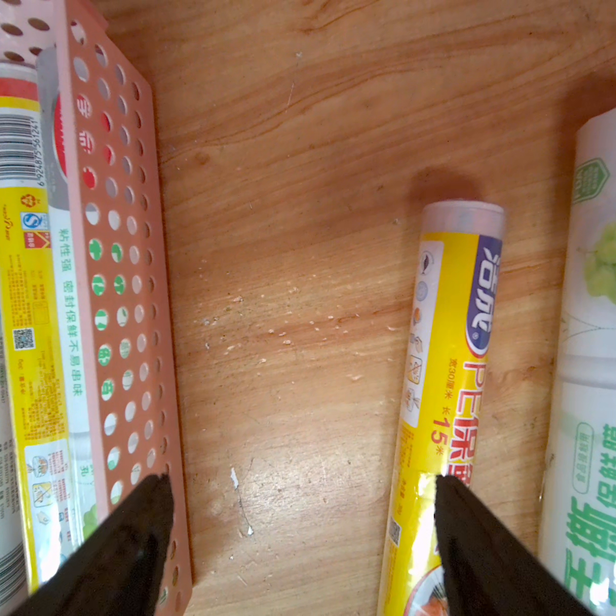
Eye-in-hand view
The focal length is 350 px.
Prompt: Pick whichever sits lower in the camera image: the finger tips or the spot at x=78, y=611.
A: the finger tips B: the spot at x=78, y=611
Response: B

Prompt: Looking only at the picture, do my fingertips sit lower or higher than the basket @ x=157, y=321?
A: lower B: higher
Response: A

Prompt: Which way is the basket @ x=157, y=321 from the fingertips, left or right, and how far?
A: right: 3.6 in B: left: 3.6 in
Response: B

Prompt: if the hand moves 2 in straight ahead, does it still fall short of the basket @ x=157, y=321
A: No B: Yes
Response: B

